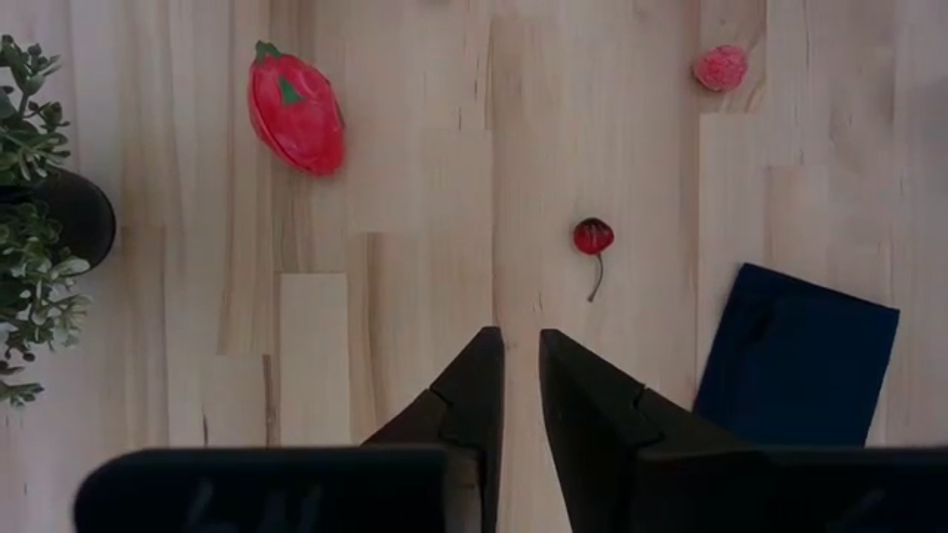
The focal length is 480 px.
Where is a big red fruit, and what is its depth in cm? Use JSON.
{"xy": [298, 110], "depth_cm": 25.7}
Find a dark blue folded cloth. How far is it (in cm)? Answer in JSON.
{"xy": [799, 356], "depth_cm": 31.4}
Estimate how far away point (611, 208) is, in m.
0.316
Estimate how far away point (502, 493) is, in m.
0.318
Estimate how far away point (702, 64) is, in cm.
30.8
